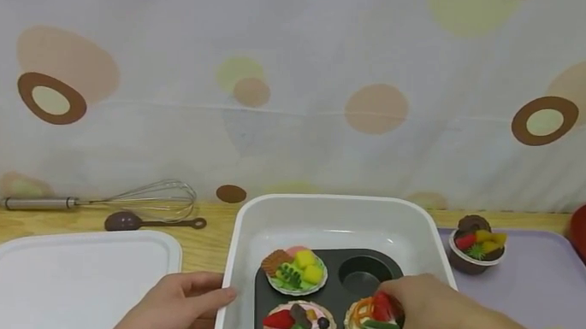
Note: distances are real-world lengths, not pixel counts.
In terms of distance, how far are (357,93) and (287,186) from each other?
18.3 cm

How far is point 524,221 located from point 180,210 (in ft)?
1.649

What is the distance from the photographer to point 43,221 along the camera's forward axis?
23.72 inches

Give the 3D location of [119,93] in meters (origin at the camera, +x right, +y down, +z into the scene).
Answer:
(-0.197, -0.087, 0.503)

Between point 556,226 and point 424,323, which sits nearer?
point 424,323

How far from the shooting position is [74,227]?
0.605m

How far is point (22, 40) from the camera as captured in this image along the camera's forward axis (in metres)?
0.455

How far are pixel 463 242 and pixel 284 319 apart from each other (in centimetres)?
25.1

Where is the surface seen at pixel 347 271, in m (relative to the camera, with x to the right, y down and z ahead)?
(0.068, 0.148, 0.509)

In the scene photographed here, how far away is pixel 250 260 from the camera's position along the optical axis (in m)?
0.536

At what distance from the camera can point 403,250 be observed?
1.773ft

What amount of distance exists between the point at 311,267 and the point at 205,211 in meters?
0.222

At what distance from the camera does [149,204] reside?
0.597 meters

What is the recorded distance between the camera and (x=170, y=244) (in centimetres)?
55.4

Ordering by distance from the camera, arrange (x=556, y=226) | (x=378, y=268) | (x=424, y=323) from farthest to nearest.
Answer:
(x=556, y=226), (x=378, y=268), (x=424, y=323)

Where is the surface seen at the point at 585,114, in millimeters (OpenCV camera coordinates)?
(351, -66, 508)

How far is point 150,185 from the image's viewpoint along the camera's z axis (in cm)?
60.3

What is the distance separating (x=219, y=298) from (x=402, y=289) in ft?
0.590

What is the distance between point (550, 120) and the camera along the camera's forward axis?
516mm

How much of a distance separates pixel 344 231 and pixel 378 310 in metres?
0.156

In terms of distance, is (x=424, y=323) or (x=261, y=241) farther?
(x=261, y=241)

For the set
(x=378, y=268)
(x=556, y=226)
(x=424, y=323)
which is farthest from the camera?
(x=556, y=226)
